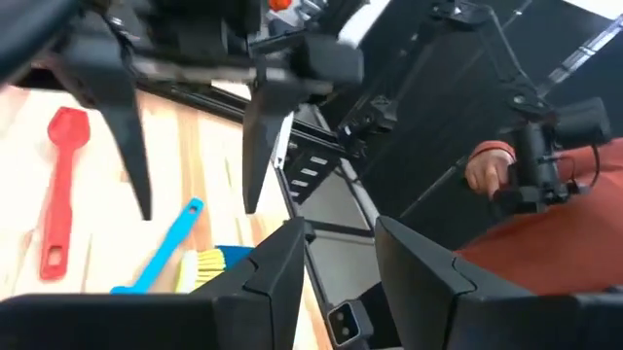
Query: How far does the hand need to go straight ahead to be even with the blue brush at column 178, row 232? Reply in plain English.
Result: In the pointing direction, the distance still to close between the jaws and the blue brush at column 178, row 232 is 237 millimetres.
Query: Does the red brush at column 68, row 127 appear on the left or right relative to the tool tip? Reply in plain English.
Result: Compared with the jaws, the red brush at column 68, row 127 is off to the left.
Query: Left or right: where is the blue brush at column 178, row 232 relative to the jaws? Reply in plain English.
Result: Horizontally, the blue brush at column 178, row 232 is offset from the gripper to the left.
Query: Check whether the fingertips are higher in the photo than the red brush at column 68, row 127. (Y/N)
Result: N.
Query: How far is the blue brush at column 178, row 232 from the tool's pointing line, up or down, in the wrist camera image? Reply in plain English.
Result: Seen from the wrist camera, the blue brush at column 178, row 232 sits off the gripper axis vertically, at 137 millimetres down.
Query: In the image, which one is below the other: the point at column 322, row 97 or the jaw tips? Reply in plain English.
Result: The jaw tips appear below the point at column 322, row 97 in the image.
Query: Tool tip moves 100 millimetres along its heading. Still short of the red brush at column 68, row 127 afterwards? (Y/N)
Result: Y.
